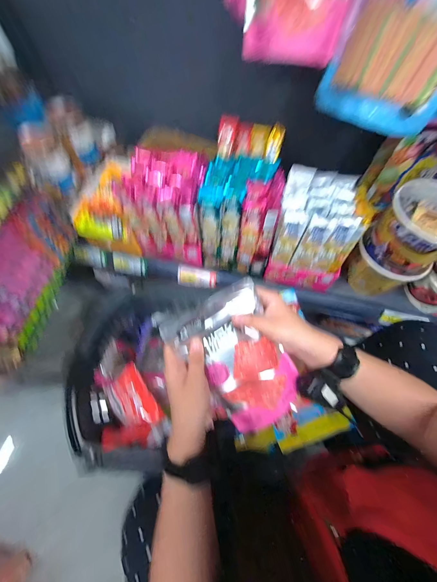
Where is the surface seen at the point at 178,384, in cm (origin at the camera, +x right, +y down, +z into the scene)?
(-5.0, 11.8, 28.9)

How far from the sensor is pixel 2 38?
474 mm

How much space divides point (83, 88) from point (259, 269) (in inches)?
25.69

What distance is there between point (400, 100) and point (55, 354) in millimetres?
1423

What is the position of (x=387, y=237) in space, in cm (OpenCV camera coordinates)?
(32.1, -10.1, 43.8)

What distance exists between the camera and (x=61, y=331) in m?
1.123

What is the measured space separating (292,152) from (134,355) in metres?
0.739

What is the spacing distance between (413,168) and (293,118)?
33.1cm

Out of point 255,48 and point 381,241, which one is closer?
point 255,48

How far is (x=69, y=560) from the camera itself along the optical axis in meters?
0.800

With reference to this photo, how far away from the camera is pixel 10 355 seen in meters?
0.373

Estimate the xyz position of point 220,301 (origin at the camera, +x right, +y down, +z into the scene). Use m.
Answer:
(0.003, 0.014, 0.302)

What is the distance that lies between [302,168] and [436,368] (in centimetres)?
44.0

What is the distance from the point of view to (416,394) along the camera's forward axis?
0.321 m

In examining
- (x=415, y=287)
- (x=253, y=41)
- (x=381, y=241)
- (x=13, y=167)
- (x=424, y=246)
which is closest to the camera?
(x=253, y=41)

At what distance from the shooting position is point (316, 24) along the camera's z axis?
28.5 cm

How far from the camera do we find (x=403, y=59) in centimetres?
32.5

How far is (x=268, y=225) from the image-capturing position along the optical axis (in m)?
0.444

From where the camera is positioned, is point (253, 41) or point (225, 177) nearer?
point (253, 41)

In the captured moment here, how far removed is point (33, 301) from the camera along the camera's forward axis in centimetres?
41.3

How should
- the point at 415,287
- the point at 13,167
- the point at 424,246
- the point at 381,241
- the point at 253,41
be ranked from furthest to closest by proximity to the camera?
the point at 415,287, the point at 381,241, the point at 424,246, the point at 13,167, the point at 253,41

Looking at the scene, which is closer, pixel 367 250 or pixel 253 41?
pixel 253 41

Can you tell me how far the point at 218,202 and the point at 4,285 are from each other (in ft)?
1.206
